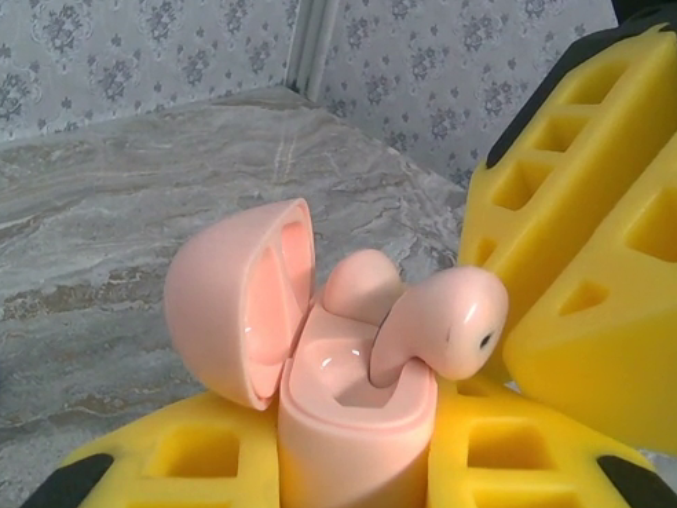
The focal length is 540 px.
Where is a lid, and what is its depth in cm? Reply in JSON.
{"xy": [241, 281], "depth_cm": 5.9}
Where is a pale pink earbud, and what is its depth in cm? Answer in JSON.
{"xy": [445, 322], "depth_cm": 6.0}
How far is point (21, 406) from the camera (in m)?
0.313
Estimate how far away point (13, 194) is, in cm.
45.6
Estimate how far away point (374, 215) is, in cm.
56.5
